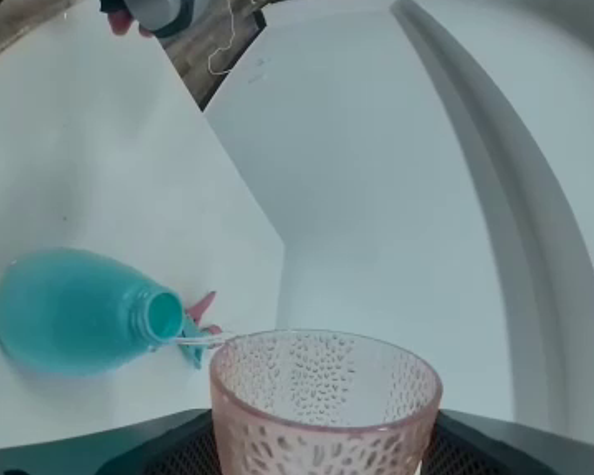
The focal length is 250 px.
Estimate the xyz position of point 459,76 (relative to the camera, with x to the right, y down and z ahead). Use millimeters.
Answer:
(837, -917, 1118)

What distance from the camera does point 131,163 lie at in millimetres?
247

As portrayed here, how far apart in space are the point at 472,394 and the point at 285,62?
7.045ft

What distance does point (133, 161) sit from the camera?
0.818ft

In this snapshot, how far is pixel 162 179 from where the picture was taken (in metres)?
0.291

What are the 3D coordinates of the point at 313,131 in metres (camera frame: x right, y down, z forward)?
(0.066, -0.465, 1.080)

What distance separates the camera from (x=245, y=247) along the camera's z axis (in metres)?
0.475

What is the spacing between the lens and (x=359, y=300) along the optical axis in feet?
1.997

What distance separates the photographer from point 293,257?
0.742 metres

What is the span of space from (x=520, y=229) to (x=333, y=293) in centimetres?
60.1

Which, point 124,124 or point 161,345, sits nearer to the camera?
point 161,345

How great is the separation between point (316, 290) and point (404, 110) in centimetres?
91.1

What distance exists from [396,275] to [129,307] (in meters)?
0.626

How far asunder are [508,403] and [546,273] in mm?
375

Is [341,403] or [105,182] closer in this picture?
[341,403]

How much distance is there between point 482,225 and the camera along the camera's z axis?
2.060 ft

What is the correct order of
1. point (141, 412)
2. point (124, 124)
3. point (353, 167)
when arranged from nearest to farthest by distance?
point (141, 412) → point (124, 124) → point (353, 167)

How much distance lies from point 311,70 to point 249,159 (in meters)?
0.882

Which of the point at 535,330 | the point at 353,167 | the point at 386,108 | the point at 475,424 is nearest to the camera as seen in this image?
the point at 475,424

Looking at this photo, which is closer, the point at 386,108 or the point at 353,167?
the point at 353,167

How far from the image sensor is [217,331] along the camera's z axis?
0.323m

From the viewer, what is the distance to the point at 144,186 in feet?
0.864

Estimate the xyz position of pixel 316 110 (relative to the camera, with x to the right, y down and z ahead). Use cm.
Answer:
(8.6, -62.2, 118.2)
